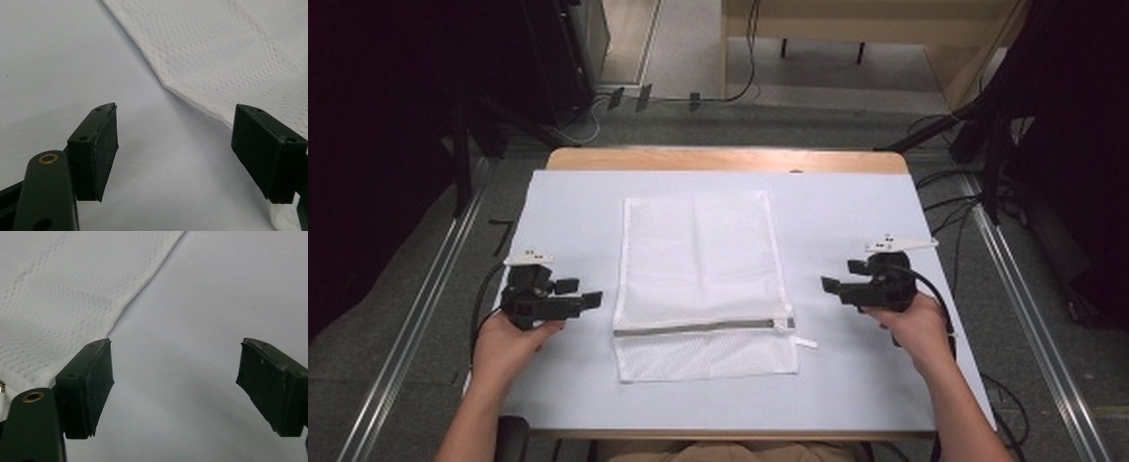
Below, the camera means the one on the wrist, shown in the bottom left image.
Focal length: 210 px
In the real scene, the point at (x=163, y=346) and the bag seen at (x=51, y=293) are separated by 13.9 centimetres, point to point.
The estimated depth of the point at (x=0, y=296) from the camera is 23.3 centimetres.
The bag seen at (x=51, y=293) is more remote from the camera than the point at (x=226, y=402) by 9.1 centimetres.
